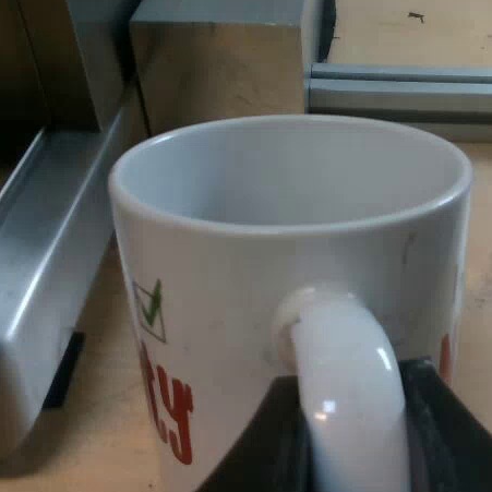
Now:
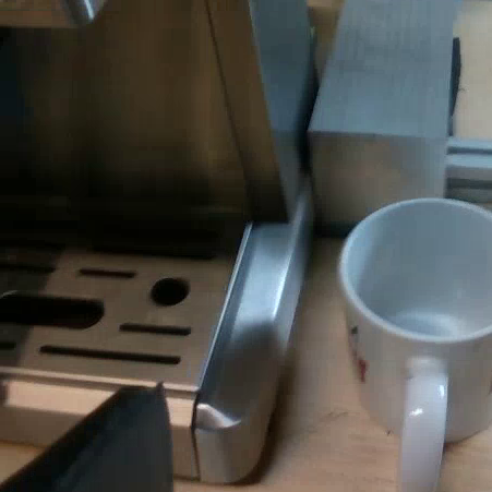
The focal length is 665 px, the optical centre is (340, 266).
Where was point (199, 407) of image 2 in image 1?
out of view
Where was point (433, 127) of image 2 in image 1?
[281, 17]
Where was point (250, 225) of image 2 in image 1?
[41, 132]
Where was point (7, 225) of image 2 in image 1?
out of view
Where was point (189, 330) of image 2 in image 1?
out of view
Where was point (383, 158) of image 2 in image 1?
[223, 59]
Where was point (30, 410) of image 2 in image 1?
out of view
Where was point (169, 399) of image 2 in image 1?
out of view
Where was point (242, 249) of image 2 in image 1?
[26, 155]
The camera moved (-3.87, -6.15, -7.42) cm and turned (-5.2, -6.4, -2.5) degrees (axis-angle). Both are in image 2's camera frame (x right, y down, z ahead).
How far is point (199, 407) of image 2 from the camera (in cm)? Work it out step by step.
Same point in image 1: out of view, so can't triangulate
Depth by eye ≈ 28.2 cm
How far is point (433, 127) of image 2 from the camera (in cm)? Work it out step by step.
Same point in image 1: (281, 17)
Lens distortion: small
Without the rotation = (281, 17) rotated by (5.2, 6.4, 2.5) degrees = (367, -54)
Parallax in y = -54 - 127 = -181 px
Pixels from centre = -54 - 266 = -320 px
Depth = (focal length * move down - pixels from centre * move ahead) / parallax = (665 * (-6.15) - (-320) * (-7.42)) / (-181) = (-4089.75 - 2374.4) / (-181) = -6464.15 / (-181) = 35.7 cm
